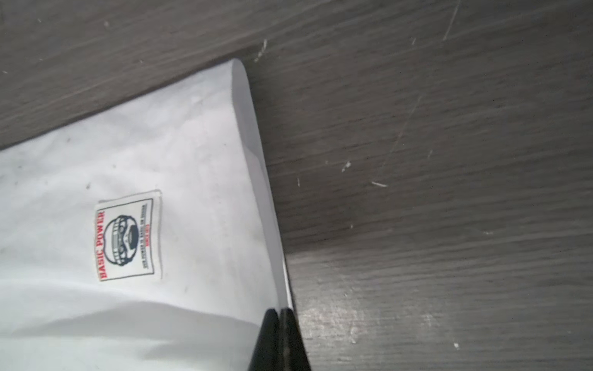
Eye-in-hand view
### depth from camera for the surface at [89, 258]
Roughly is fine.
roughly 0.13 m

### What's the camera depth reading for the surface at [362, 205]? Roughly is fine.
roughly 0.13 m

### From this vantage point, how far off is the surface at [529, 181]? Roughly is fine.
roughly 0.12 m

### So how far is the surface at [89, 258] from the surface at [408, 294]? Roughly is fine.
roughly 0.16 m

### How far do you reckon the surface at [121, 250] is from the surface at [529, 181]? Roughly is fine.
roughly 0.19 m

